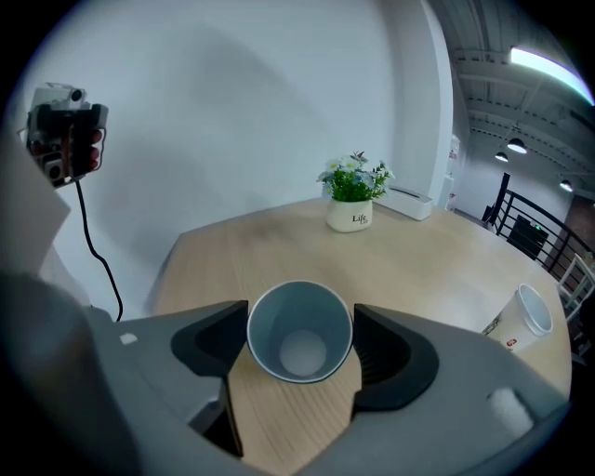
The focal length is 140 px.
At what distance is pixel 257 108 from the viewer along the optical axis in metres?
0.361

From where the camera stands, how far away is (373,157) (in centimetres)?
67.1

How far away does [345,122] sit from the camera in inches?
20.09

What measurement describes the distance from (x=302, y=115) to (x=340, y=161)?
355 mm

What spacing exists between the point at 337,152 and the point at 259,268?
594 mm

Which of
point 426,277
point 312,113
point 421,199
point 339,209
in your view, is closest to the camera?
point 426,277

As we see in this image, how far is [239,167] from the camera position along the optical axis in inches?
16.98

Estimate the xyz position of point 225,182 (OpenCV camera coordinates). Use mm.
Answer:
(-251, -186, 432)

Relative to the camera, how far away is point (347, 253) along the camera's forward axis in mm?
283

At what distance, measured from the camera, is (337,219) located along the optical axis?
347mm

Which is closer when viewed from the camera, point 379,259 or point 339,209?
point 379,259

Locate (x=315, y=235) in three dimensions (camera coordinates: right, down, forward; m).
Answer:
(0.042, -0.003, 0.345)

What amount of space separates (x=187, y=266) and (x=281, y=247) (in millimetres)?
225

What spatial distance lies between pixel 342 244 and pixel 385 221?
0.632ft

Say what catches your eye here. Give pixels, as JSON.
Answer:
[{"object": "white paper cup", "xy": [300, 330]}]

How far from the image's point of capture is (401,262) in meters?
0.244

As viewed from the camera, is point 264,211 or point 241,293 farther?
point 264,211

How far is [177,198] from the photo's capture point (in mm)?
375
